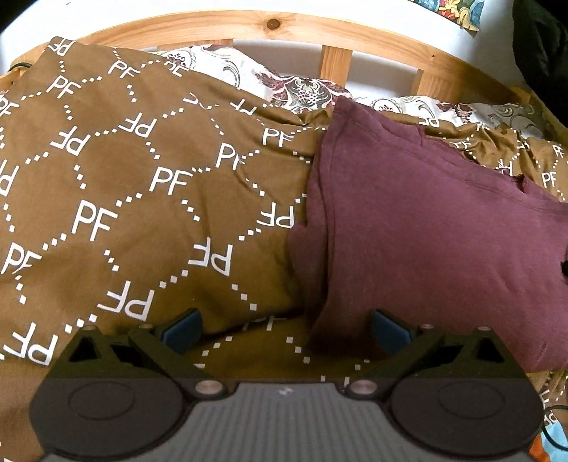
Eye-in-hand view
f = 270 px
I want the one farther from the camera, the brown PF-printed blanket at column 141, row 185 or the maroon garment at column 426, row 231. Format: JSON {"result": "maroon garment"}
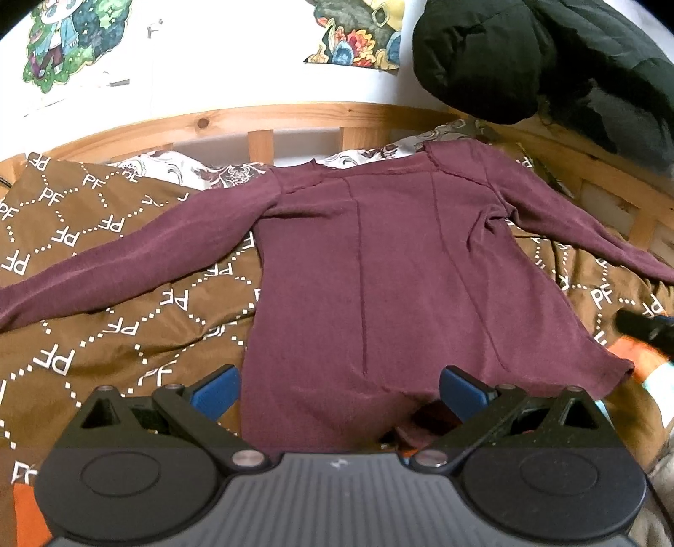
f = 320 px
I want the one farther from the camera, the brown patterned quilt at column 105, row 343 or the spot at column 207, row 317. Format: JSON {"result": "spot at column 207, row 317"}
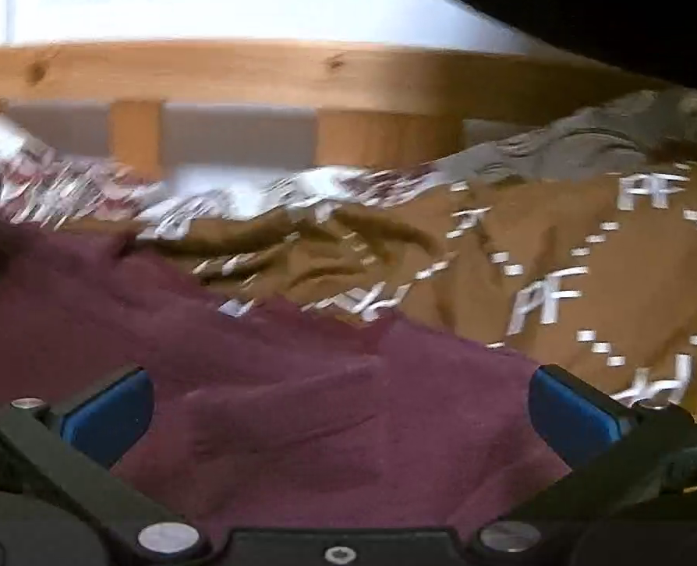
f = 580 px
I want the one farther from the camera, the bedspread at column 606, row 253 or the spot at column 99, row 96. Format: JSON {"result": "spot at column 99, row 96"}
